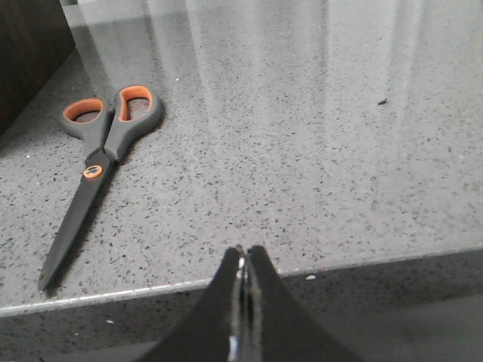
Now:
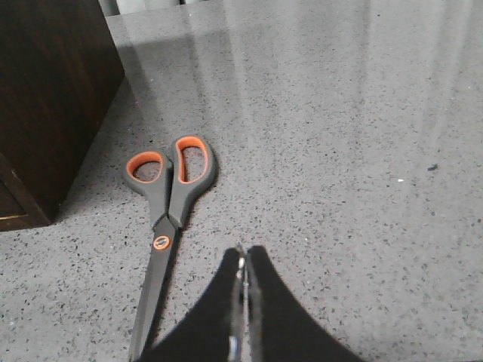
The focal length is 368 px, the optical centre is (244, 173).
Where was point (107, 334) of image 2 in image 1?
[20, 259]
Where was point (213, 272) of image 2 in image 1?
[149, 198]
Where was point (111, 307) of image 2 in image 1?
[29, 234]
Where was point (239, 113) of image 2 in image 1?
[191, 71]
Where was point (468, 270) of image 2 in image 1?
[418, 179]
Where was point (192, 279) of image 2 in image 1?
[125, 205]
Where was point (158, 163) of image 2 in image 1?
[100, 112]
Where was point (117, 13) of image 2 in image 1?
[75, 3]
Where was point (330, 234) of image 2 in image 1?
[278, 160]
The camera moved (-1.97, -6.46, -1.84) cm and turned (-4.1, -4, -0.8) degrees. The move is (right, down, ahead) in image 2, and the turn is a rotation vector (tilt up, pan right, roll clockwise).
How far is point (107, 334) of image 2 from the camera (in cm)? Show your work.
Match in image 1: (20, 259)
Lens distortion: small
Without the rotation = (20, 259) rotated by (4.1, 4, 0.8) degrees = (56, 226)
Parallax in y = 226 − 334 = -108 px
Pixels from centre = 226 − 173 = 53 px
Depth = (focal length × move down − pixels from centre × move ahead) / parallax = (368 × (-6.46) − 53 × (-1.84)) / (-108) = (-2377.28 − (-97.52)) / (-108) = -2279.76 / (-108) = 21.1 cm
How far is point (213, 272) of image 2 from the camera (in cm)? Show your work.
Match in image 1: (149, 198)
Lens distortion: small
Without the rotation = (149, 198) rotated by (4.1, 4, 0.8) degrees = (176, 170)
Parallax in y = 170 − 272 = -102 px
Pixels from centre = 170 − 173 = -3 px
Depth = (focal length × move down − pixels from centre × move ahead) / parallax = (368 × (-6.46) − (-3) × (-1.84)) / (-102) = (-2377.28 − 5.52) / (-102) = -2382.8 / (-102) = 23.4 cm
